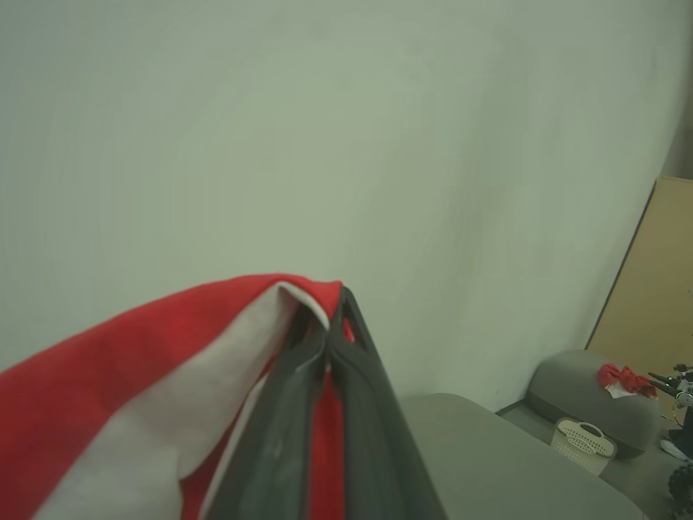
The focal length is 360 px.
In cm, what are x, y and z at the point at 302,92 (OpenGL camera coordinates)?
(-5.3, 19.8, -42.8)

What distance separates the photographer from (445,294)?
775 millimetres

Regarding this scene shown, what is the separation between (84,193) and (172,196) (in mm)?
77

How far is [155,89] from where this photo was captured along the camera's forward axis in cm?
33.2

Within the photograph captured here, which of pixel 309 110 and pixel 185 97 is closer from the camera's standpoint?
pixel 185 97

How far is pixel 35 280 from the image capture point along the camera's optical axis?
1.033 feet

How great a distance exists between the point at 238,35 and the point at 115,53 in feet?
0.39

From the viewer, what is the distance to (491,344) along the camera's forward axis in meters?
1.01

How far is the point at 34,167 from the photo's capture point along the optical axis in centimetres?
29.1

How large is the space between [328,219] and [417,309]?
1.041 ft

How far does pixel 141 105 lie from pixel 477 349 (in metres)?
0.93

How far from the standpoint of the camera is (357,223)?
0.56 m

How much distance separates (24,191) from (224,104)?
0.20 meters

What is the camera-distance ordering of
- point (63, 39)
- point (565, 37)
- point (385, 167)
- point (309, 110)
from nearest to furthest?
point (63, 39) → point (309, 110) → point (385, 167) → point (565, 37)

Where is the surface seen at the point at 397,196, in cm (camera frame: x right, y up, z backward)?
(8.4, 10.5, -59.7)

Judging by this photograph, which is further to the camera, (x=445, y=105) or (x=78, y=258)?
(x=445, y=105)

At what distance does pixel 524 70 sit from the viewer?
27.56 inches

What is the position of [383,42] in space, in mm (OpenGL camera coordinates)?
(48, 282, -474)

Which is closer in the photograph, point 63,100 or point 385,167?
point 63,100

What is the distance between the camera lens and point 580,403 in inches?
54.91

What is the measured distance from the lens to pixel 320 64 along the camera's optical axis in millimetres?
430

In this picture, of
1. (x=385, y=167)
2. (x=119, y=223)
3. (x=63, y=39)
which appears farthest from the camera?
(x=385, y=167)

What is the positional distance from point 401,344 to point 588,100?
78.5 cm
